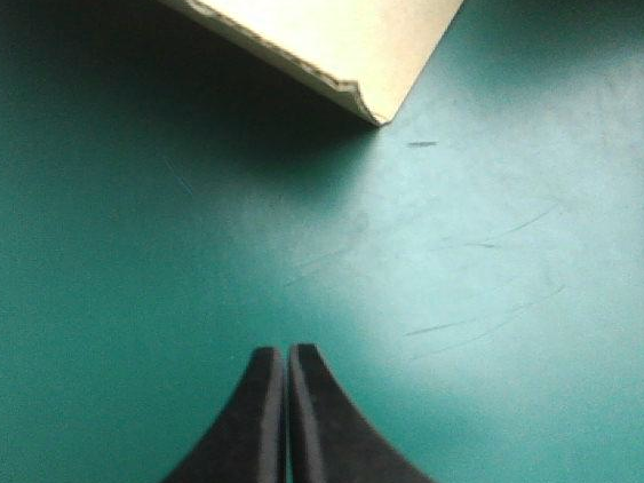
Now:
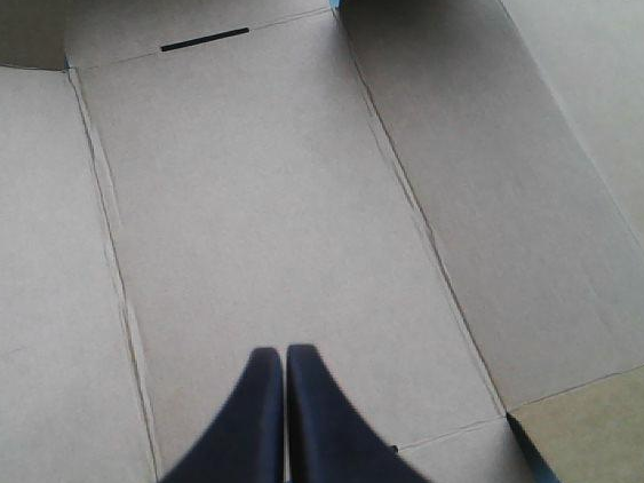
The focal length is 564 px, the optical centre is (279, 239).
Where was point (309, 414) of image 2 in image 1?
on the gripper
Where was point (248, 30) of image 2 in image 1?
out of view
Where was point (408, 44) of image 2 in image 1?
out of view
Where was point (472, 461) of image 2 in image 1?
out of view
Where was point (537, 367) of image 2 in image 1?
out of view
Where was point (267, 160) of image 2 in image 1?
out of view
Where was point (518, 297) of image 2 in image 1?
out of view
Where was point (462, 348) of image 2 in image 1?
out of view
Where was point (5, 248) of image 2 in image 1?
out of view
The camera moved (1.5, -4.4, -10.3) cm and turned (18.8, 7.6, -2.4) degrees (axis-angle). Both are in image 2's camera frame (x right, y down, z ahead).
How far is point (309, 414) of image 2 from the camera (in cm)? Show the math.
Match in image 1: it moves with the camera, so can't triangulate
Estimated depth ≈ 8.8 cm
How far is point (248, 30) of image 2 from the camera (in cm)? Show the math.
Match in image 1: out of view, so can't triangulate
Estimated depth ≈ 39.5 cm
